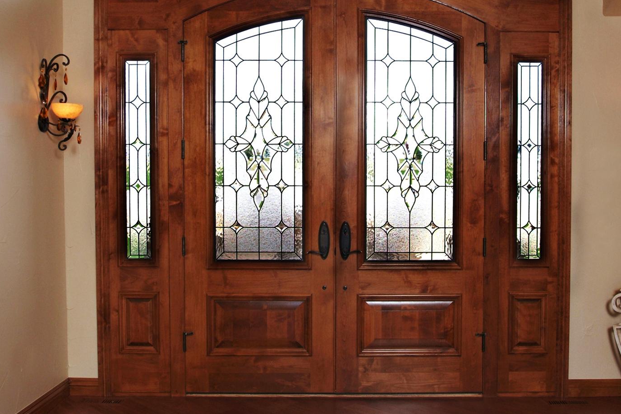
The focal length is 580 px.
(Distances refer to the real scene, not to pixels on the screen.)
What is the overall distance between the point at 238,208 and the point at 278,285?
21.9 inches

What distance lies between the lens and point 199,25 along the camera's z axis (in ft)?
12.4

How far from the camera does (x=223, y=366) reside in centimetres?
382

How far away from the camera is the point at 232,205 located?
3.79 m

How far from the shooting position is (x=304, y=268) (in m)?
3.76

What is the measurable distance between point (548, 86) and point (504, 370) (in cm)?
187

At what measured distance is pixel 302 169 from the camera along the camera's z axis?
3.76m

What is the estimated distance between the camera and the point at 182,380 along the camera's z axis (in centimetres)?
382

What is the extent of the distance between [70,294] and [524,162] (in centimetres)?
307

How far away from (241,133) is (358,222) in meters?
0.94

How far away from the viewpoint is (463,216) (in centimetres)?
372

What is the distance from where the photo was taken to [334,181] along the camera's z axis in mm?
3731

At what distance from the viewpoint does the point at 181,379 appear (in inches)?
150

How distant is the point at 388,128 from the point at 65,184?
6.92 feet

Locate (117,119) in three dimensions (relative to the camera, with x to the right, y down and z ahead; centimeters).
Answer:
(-123, -56, 381)

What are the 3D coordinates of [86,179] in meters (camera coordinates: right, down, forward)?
(-1.44, -0.18, 3.84)

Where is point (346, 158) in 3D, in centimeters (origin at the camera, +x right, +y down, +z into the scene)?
(23, -31, 373)

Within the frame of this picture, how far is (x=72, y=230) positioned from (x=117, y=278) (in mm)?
429
